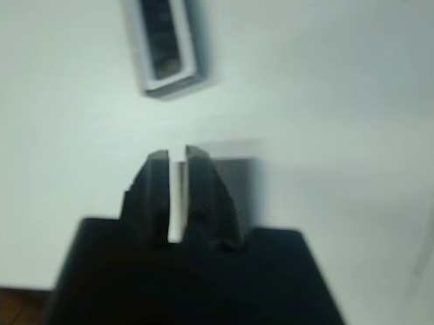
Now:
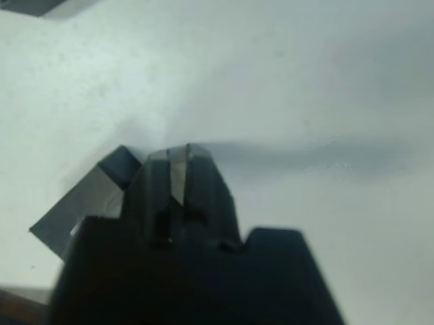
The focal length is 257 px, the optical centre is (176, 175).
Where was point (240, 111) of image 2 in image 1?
[241, 153]
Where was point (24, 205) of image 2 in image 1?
[117, 189]
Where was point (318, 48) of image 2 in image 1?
[281, 127]
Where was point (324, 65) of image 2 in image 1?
[284, 136]
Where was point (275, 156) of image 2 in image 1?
[258, 179]
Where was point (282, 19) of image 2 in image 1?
[264, 113]
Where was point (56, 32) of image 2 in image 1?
[160, 105]
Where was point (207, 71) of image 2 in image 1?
[227, 131]
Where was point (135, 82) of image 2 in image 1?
[192, 132]
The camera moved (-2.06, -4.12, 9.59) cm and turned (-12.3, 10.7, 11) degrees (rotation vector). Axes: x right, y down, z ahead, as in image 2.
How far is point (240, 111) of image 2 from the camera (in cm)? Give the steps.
In image 1: (241, 153)
Lens distortion: small
Without the rotation = (241, 153) rotated by (12.3, -10.7, -11) degrees = (183, 89)
Shift in x = 183 − 240 = -57 px
Pixels from centre = 183 − 176 = 7 px
Depth = (focal length × move right − pixels from centre × move ahead) ÷ shift = (257 × (-2.06) − 7 × 9.59) ÷ (-57) = (-529.42 − 67.13) ÷ (-57) = -596.55 ÷ (-57) = 10.5 cm
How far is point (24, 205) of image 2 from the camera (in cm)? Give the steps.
In image 1: (117, 189)
Lens distortion: small
Without the rotation = (117, 189) rotated by (12.3, -10.7, -11) degrees = (62, 150)
Shift in y = 150 − 205 = -55 px
Pixels from centre = 150 − 175 = -25 px
Depth = (focal length × move down − pixels from centre × move ahead) ÷ shift = (257 × (-4.12) − (-25) × 9.59) ÷ (-55) = (-1058.84 − (-239.75)) ÷ (-55) = -819.09 ÷ (-55) = 14.9 cm
